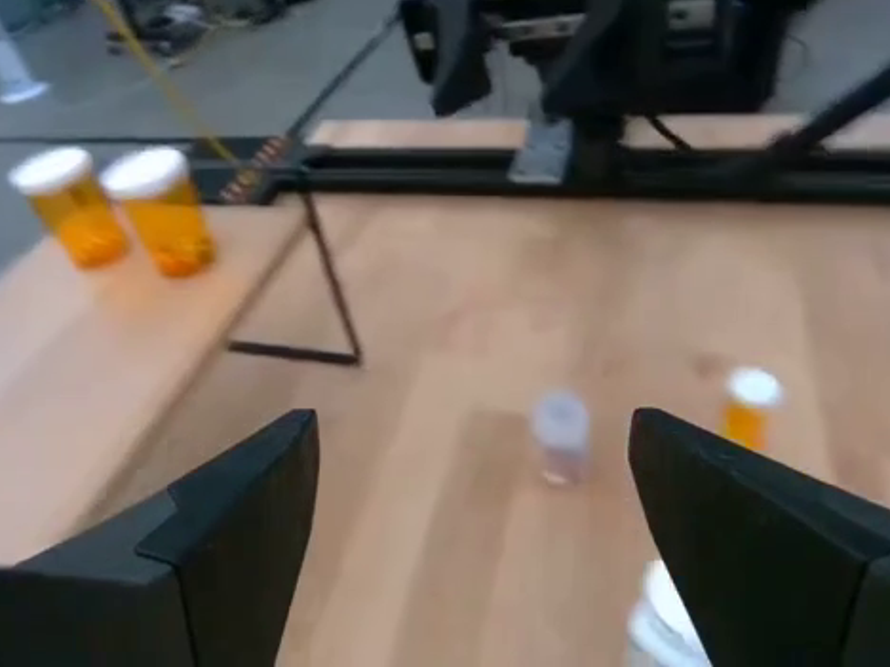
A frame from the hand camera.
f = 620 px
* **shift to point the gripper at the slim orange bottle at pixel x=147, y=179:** left by 15.8 centimeters / up by 1.9 centimeters
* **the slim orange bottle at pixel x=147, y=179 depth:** 33.5 centimeters
